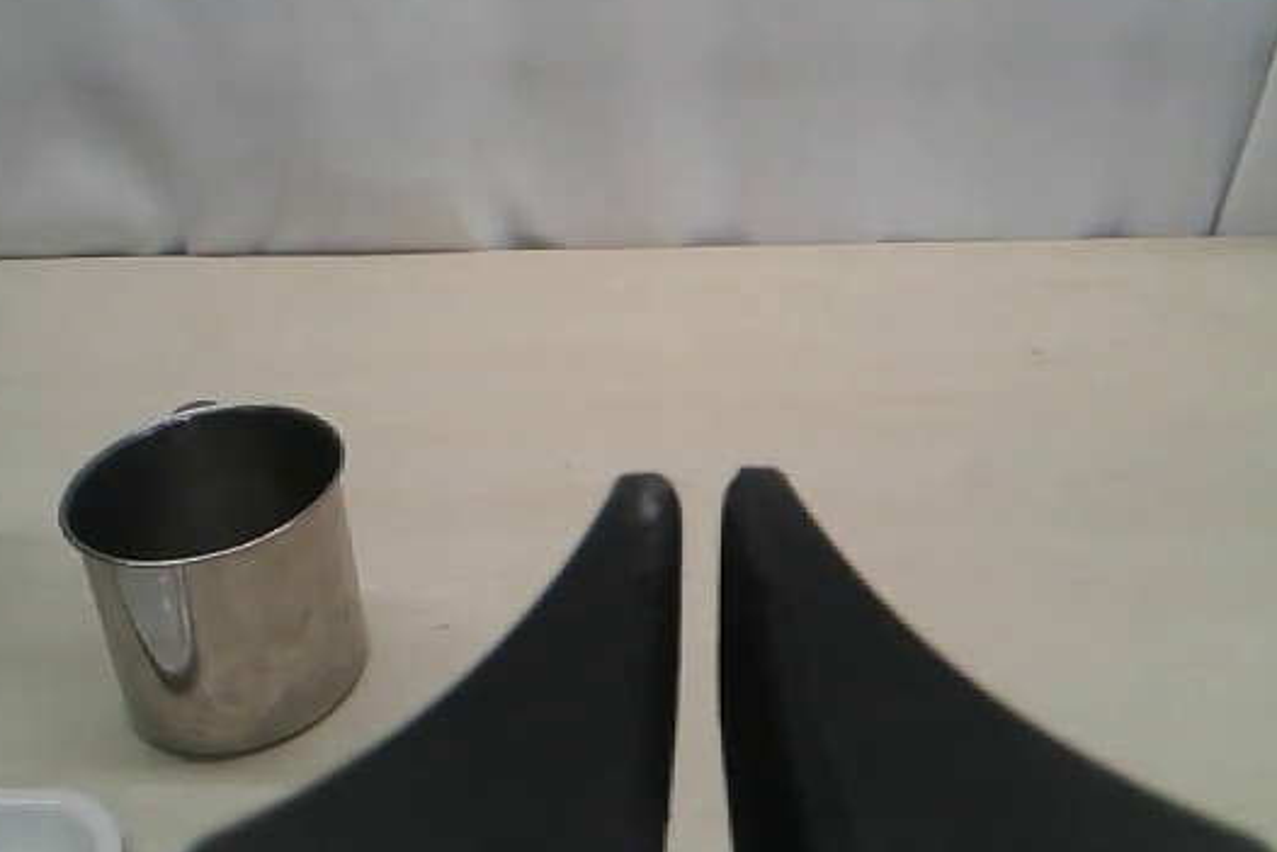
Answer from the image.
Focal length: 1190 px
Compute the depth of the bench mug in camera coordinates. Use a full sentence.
Looking through the camera, the bench mug is about 14 inches away.
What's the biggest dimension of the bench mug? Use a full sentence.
Measured along its longest side, the bench mug is about 4 inches.
